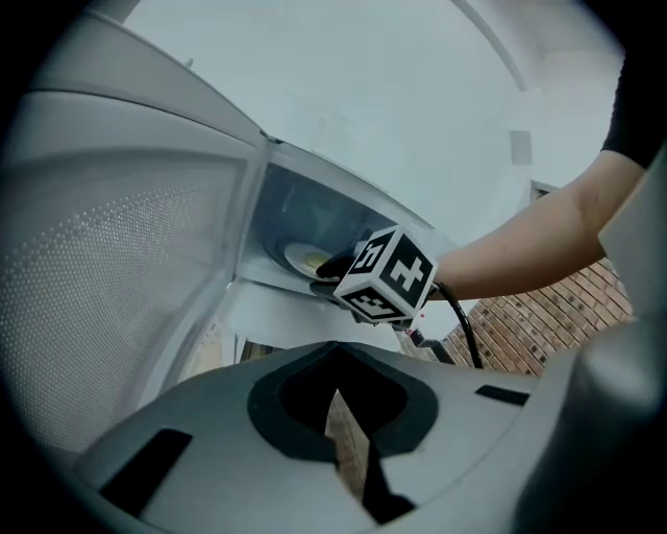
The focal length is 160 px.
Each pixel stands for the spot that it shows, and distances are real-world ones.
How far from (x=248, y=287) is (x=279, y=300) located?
0.065m

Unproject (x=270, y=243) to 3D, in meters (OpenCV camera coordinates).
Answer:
(-0.154, -0.053, 0.355)

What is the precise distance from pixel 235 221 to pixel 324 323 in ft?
0.765

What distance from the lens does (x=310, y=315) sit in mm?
295

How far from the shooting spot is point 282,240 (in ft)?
1.319

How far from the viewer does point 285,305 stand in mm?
287

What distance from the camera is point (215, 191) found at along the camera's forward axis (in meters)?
0.115

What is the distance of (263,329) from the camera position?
0.225 meters

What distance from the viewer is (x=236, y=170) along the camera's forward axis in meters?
0.130

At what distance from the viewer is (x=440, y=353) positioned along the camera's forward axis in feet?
3.207

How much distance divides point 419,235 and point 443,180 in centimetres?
54.0

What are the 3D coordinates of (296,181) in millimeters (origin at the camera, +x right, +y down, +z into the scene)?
(-112, -242, 416)

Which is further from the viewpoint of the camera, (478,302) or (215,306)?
(478,302)

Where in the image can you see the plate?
[302, 256]

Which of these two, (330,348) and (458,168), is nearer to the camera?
(330,348)

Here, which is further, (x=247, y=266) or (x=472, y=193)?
(x=472, y=193)

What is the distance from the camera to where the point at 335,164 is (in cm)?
19.9

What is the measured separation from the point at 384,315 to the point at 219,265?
0.214 meters
